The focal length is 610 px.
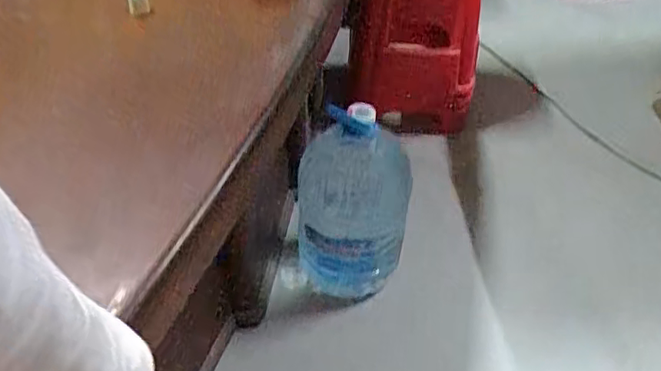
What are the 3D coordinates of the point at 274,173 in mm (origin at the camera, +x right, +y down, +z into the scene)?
(-137, -28, 1484)

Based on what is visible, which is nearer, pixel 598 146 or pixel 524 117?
pixel 598 146

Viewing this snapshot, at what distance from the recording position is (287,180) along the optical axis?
1.486 meters

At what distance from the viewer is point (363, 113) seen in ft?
4.041

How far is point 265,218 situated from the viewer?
60.39 inches

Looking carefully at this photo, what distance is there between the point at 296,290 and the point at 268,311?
0.150 metres

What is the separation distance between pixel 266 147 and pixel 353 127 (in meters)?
0.262

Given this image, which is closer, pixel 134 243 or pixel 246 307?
pixel 134 243

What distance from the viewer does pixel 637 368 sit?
57.19 inches

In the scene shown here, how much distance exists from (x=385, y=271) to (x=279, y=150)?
0.383m

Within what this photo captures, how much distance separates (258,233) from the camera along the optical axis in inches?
61.77

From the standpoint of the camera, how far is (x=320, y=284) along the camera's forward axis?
4.928 ft

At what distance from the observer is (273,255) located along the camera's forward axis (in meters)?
1.564

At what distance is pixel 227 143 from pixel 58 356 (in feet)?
1.764

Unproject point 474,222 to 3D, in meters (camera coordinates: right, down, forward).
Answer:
(0.489, 0.125, 2.057)

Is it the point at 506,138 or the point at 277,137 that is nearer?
the point at 277,137

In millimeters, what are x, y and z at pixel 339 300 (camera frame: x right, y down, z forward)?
(22, 291, 1537)

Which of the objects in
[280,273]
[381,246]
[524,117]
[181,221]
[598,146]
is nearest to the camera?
[181,221]

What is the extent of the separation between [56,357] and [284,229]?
1.285 m

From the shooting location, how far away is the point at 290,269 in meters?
1.540

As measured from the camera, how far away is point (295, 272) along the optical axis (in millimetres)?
1531

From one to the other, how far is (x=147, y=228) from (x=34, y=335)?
1.919 ft

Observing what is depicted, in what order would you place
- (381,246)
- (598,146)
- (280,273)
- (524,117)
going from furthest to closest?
1. (524,117)
2. (598,146)
3. (280,273)
4. (381,246)
